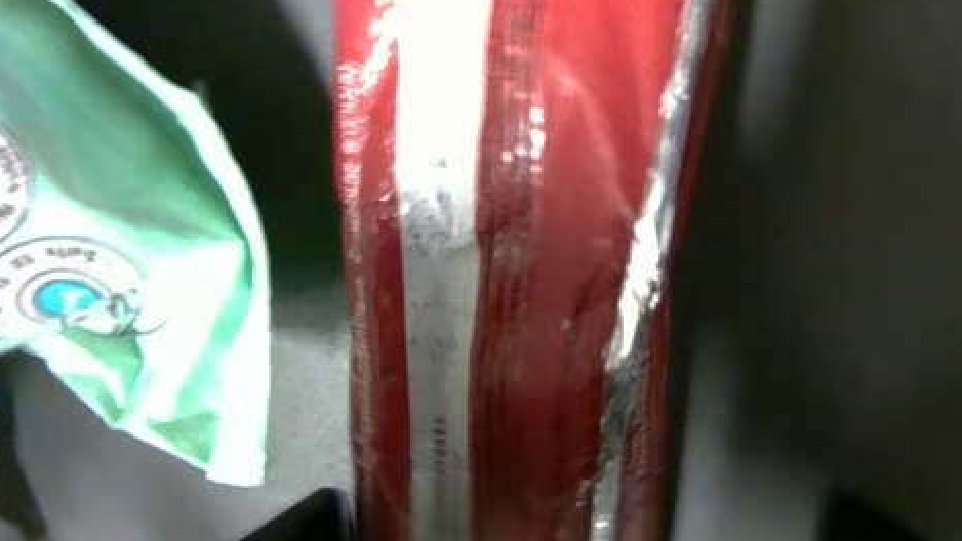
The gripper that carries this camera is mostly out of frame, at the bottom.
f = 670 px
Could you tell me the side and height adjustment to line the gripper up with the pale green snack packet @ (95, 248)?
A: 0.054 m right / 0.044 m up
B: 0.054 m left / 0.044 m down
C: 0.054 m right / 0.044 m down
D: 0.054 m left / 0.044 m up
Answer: D
